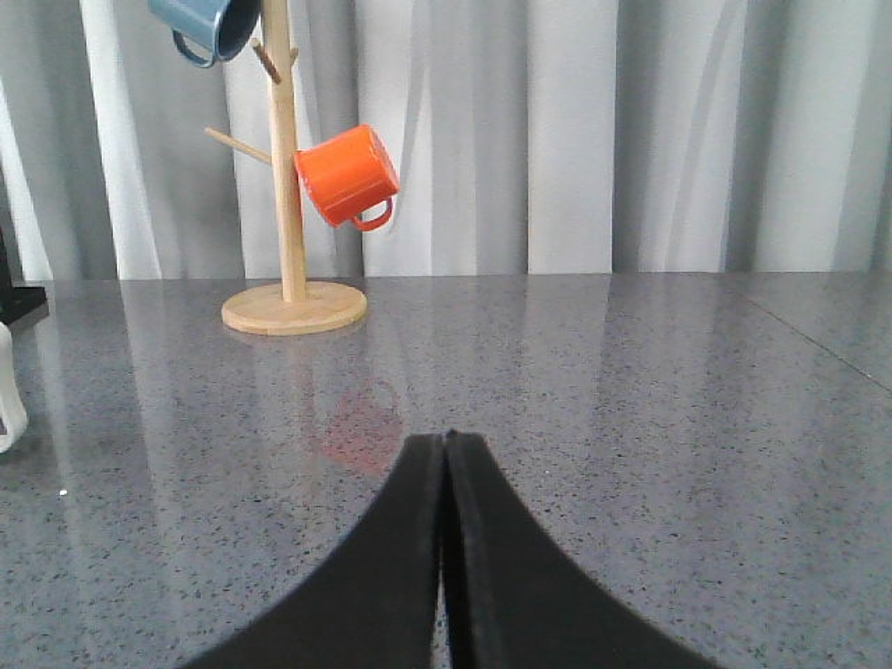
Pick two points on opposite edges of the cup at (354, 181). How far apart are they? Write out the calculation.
Actual size ~ 7.4 cm
Opposite edges: (313, 200), (390, 166)
Size in the image = sqrt((390 - 313)**2 + (200 - 166)**2) = 84 px
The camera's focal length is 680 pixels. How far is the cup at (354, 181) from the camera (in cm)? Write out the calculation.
Distance from the camera = focal length * actual size / size in the image = 680 * 7.4 / 84 = 59.9 cm
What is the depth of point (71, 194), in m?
0.754
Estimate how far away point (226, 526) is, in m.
0.332
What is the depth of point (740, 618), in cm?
27.4
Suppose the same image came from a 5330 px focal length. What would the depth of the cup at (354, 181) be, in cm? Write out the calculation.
Distance from the camera = focal length * actual size / size in the image = 5330 * 7.4 / 84 = 469.5 cm
